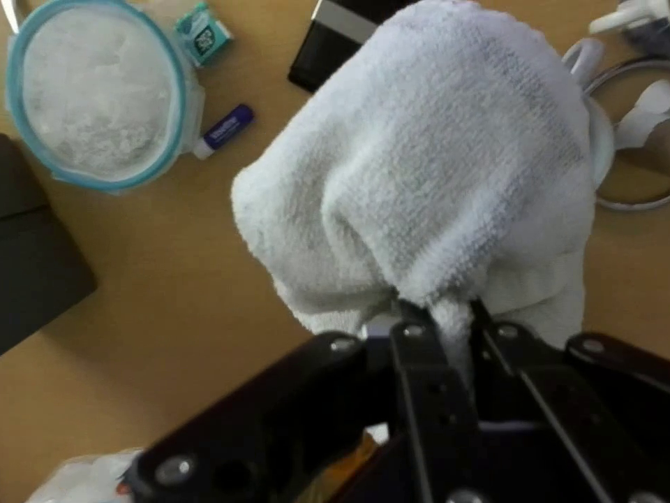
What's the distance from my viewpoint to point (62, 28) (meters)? 0.428 m.
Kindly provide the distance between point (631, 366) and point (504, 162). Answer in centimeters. They're about 5.6 cm apart.
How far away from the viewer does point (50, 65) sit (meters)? 0.440 m from the camera.
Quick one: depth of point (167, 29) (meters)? Depth: 0.430 m.
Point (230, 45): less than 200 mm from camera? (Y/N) N
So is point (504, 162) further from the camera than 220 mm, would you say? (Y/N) N
